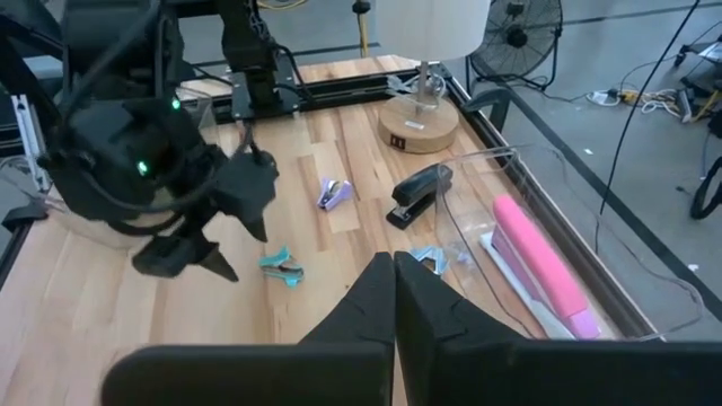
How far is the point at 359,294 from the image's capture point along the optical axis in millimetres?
75

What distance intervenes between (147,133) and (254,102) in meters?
0.441

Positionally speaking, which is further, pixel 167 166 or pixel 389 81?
pixel 389 81

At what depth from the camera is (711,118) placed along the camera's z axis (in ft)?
6.818

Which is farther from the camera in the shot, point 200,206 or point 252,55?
point 252,55

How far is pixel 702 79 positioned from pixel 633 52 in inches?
22.14

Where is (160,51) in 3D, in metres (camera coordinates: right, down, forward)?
(-0.149, -0.116, 0.273)

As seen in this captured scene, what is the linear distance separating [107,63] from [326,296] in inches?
12.53

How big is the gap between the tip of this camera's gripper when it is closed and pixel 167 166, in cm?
24.7

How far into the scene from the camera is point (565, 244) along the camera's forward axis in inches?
18.84

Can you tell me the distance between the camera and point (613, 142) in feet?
6.525

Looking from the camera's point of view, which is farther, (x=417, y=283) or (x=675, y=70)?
(x=675, y=70)

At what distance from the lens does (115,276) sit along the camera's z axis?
473 mm

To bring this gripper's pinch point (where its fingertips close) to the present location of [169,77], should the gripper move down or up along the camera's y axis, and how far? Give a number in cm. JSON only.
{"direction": "up", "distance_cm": 11.7}

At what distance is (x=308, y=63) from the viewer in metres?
2.652

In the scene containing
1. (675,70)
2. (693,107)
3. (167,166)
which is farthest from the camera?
(675,70)

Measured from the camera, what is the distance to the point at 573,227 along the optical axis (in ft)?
1.610

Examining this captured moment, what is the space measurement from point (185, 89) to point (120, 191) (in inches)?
23.57

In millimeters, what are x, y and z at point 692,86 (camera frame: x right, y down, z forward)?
(2052, -732, 2226)

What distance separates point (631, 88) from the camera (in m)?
2.349

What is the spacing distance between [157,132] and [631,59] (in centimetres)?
330.5

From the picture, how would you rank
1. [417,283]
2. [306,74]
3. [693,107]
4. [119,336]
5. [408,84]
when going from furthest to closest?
[693,107], [306,74], [408,84], [119,336], [417,283]

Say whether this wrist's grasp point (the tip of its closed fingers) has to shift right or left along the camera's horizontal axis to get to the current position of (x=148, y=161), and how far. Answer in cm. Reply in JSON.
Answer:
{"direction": "left", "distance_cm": 16.3}

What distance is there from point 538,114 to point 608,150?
0.437m

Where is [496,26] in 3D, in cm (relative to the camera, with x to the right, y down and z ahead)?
(84.5, -108.9, 220.9)

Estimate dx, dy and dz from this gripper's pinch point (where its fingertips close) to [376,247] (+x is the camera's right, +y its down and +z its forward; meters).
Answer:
(0.014, 0.039, 0.387)

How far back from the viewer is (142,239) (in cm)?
50.9
